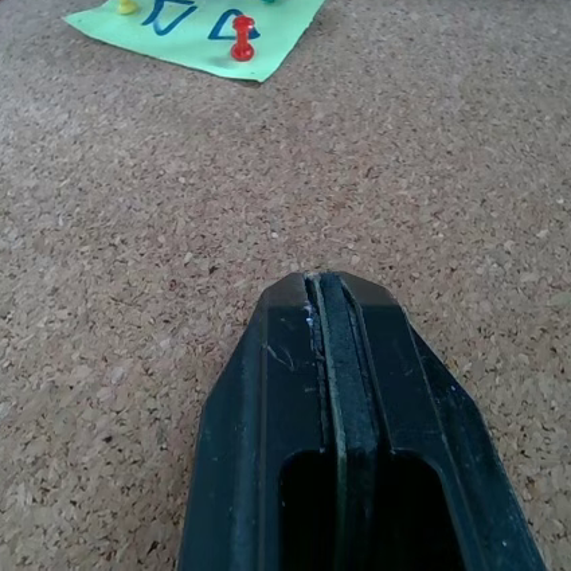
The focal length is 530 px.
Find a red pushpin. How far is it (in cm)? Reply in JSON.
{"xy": [241, 50], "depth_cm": 17.0}
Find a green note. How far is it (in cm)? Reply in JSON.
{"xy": [179, 26], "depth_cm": 18.5}
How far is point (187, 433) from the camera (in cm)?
9.5
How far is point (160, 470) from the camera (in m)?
0.091
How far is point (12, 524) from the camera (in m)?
0.086
